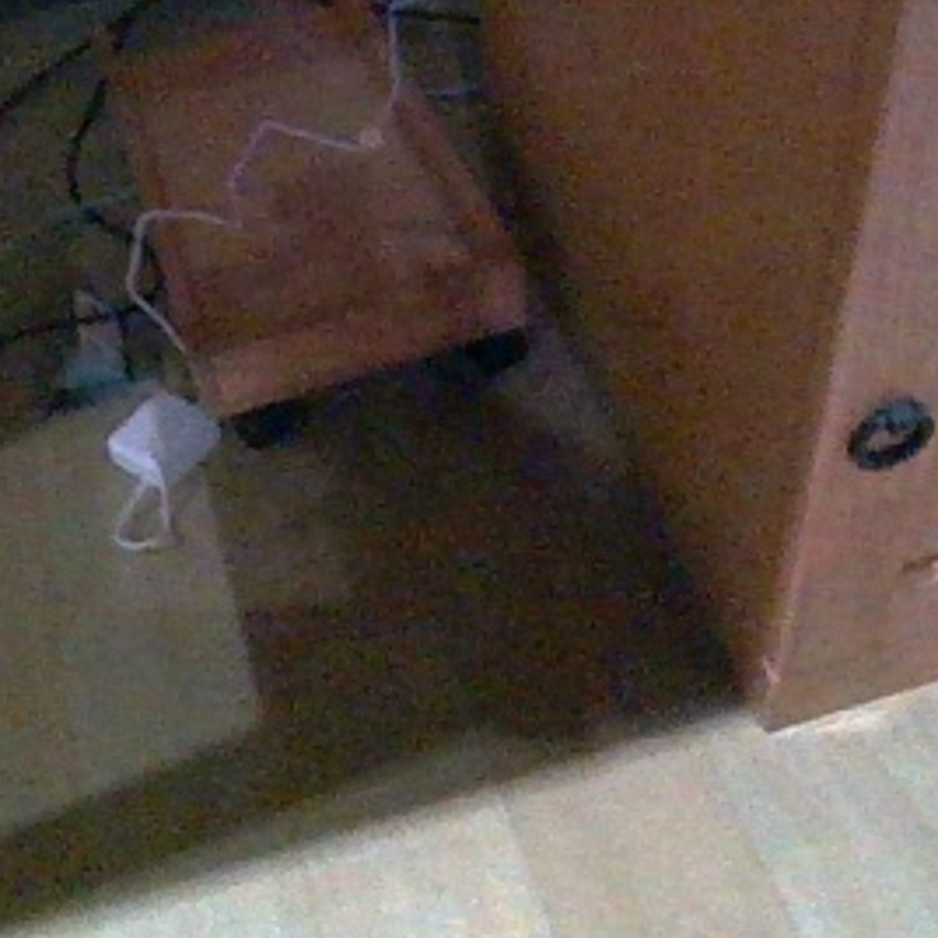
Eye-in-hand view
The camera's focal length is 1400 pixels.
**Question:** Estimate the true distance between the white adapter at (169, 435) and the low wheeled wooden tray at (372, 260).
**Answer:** Roughly 19 cm in a straight line.

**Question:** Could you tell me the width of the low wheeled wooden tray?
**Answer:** Approximately 23 cm.

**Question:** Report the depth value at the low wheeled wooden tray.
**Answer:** Maybe 97 cm.

